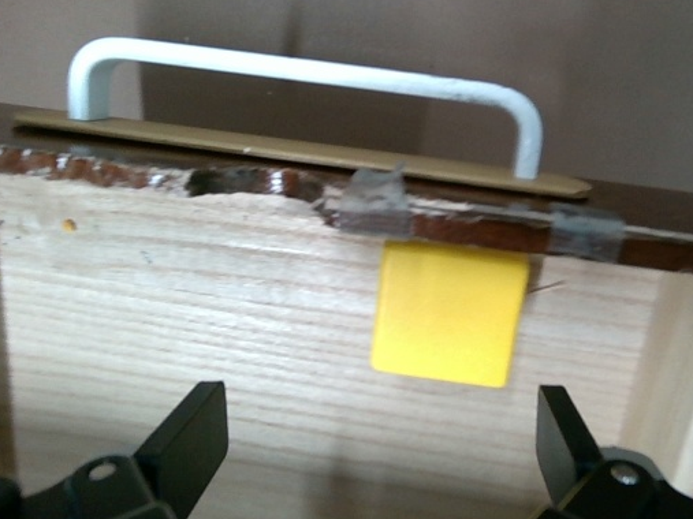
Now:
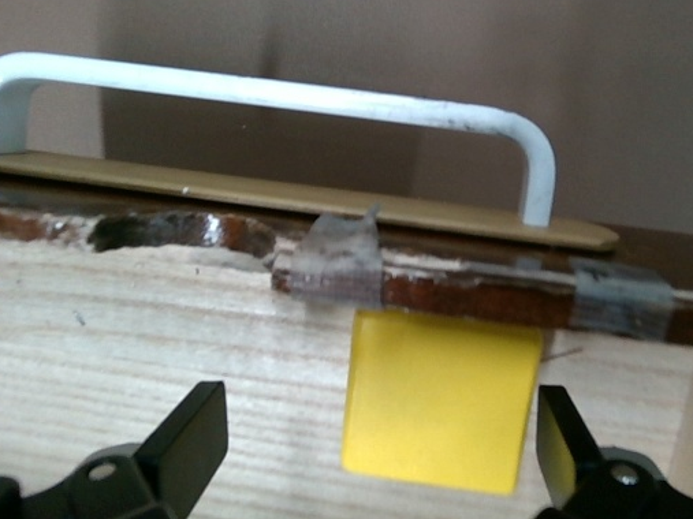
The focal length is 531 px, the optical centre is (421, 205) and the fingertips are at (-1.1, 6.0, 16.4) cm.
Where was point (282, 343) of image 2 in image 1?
[316, 277]
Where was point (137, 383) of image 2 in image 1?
[195, 311]
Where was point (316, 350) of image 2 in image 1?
[344, 283]
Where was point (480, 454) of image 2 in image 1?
[480, 355]
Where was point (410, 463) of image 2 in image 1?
[425, 364]
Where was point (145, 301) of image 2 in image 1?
[201, 242]
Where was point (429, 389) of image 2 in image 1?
[440, 306]
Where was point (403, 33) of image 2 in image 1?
[413, 9]
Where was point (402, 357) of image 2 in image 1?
[420, 279]
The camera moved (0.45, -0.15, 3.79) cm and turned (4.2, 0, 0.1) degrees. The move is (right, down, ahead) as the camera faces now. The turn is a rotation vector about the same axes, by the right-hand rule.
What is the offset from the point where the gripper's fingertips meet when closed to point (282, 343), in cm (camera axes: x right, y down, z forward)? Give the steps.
In image 1: (316, 277)
Lens distortion: small
Corrected for the turn = (316, 277) rotated by (-4.2, 0, -0.1) degrees = (315, 317)
Disparity in x = 315 − 282 = 33 px
Pixels from centre = 315 − 421 = -106 px
Depth = (focal length × move right − pixels from centre × move ahead) ÷ disparity = (531 × 0.45 − (-106) × 3.79) ÷ 33 = (238.95 − (-401.74)) ÷ 33 = 640.69 ÷ 33 = 19.4 cm
Right of the camera = (x − centre x) × depth ÷ focal length = (282 − 421) × 19.4 ÷ 531 = -5.1 cm
Down from the camera = (y − centre y) × depth ÷ focal length = (343 − 205) × 19.4 ÷ 531 = 5.0 cm
Offset = (right, down, depth) − fingertips = (-5.1, 5.0, 19.4) − (-1.1, 6.0, 16.4) = (-4.0, -1.0, 3.0) cm
Is that point where the fingertips would close? no
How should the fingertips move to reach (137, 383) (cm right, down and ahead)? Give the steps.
In image 1: (195, 311)
Lens distortion: small
Corrected for the turn = (195, 311) rotated by (-4.2, 0, -0.1) degrees = (191, 353)
Disparity in x = 191 − 137 = 54 px
Pixels from centre = 191 − 421 = -230 px
Depth = (focal length × move right − pixels from centre × move ahead) ÷ disparity = (531 × 0.45 − (-230) × 3.79) ÷ 54 = (238.95 − (-871.7)) ÷ 54 = 1110.65 ÷ 54 = 20.6 cm
Right of the camera ≈ -11.2 cm
Down from the camera ≈ 7.0 cm
Offset = (right, down, depth) − fingertips = (-11.2, 7.0, 20.6) − (-1.1, 6.0, 16.4) = (-10.1, 1.0, 4.2) cm
Is that point where the fingertips would close? no
